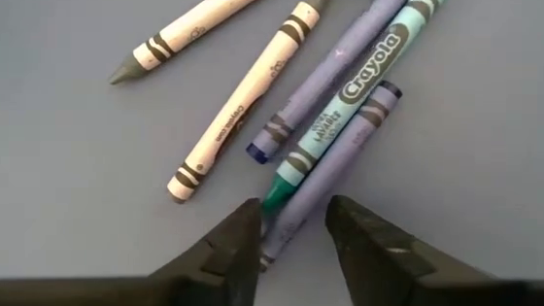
<question>Please tell me the depth of the spot at pixel [44, 238] as seen from the camera. Report lengths in inches.</question>
<answer>4.7</answer>
<question>Please tell me the depth of the spot at pixel [397, 100] as seen from the camera. Report lengths in inches.</question>
<answer>3.8</answer>
<question>Please tell me the depth of the spot at pixel [84, 213] as seen from the camera. Report lengths in inches.</question>
<answer>4.6</answer>
<question>Please tell me the depth of the spot at pixel [474, 163] as seen from the camera. Report lengths in inches.</question>
<answer>3.8</answer>
<question>Please tell me the depth of the spot at pixel [230, 239] as seen from the camera. Report lengths in inches.</question>
<answer>2.8</answer>
